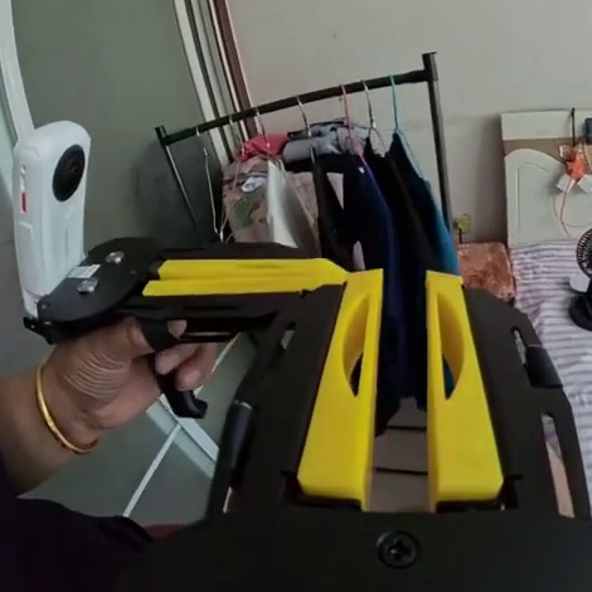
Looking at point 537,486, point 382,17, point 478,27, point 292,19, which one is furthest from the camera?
point 292,19

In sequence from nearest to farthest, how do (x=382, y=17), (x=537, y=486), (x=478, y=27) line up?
(x=537, y=486) < (x=478, y=27) < (x=382, y=17)

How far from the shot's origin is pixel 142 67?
112.3 cm

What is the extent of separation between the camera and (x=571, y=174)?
95.4cm

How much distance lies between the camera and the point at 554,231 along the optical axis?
109.5 centimetres

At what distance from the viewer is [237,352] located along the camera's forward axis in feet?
5.350

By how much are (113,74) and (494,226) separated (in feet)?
5.239

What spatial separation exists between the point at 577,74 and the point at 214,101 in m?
1.539

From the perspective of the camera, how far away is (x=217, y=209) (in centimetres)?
154.6

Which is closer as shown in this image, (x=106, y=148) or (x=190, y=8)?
(x=106, y=148)

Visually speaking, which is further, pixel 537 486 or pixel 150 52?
pixel 150 52

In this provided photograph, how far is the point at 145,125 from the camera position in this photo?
118.9cm

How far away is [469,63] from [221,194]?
46.06 inches

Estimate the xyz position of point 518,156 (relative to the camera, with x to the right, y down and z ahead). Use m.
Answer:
(0.801, -0.524, 1.056)

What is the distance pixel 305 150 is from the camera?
1.217m

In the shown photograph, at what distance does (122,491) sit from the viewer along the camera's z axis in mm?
1057

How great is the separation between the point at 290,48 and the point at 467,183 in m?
0.960

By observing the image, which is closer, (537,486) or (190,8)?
(537,486)

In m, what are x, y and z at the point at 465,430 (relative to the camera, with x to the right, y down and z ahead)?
(0.033, 0.028, 0.063)

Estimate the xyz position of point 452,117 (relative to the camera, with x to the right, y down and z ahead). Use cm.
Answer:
(58.2, -70.6, 117.0)

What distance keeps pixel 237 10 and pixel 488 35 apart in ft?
3.520

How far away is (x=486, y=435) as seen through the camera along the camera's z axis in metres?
0.061

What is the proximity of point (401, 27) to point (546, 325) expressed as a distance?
47.56 inches
